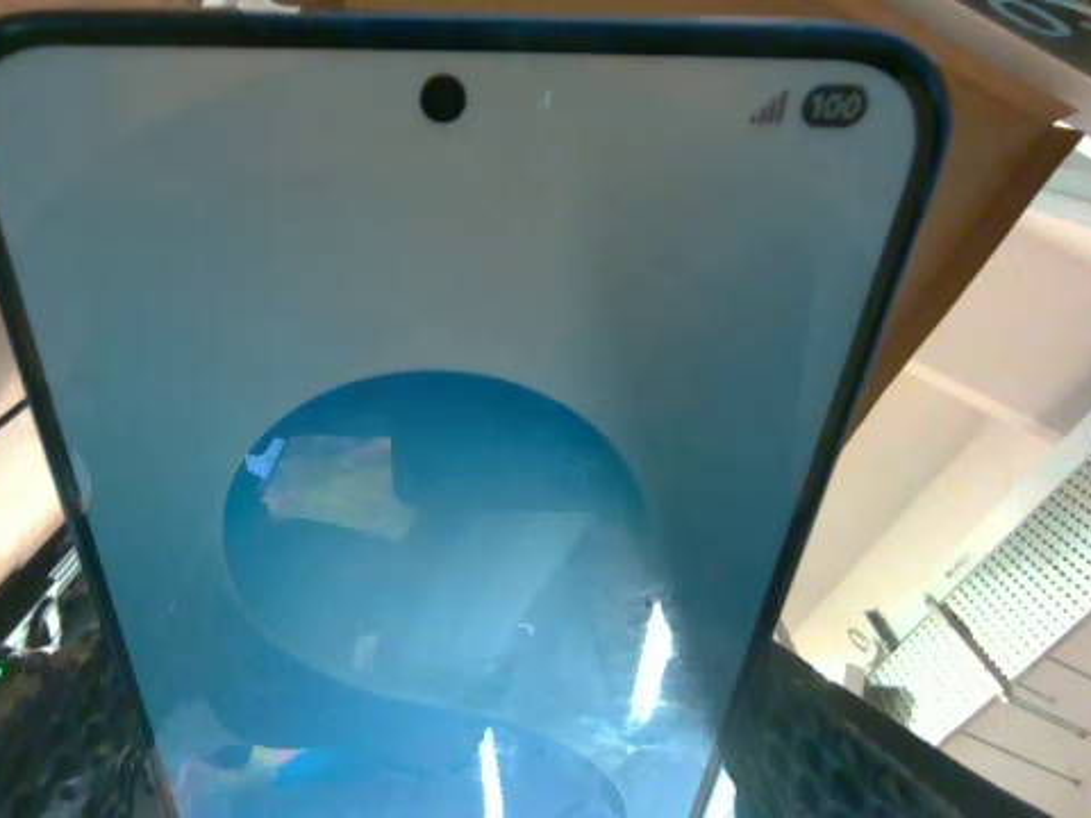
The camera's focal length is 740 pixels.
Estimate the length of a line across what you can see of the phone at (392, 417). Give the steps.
Physical span ~ 7.9 cm
Endpoints: (35, 412), (844, 424)
Span in pixels = sqrt((844 - 35)**2 + (424 - 412)**2) = 809 px
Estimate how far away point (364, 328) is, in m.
0.068
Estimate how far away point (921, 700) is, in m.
2.807
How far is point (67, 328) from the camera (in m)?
0.068
